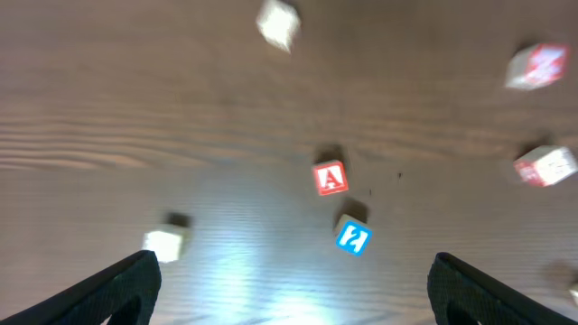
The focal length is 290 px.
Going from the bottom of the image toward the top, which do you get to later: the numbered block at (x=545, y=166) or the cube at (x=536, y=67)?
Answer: the cube
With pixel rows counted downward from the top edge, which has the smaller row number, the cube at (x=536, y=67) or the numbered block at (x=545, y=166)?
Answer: the cube
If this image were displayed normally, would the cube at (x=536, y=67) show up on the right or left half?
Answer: right
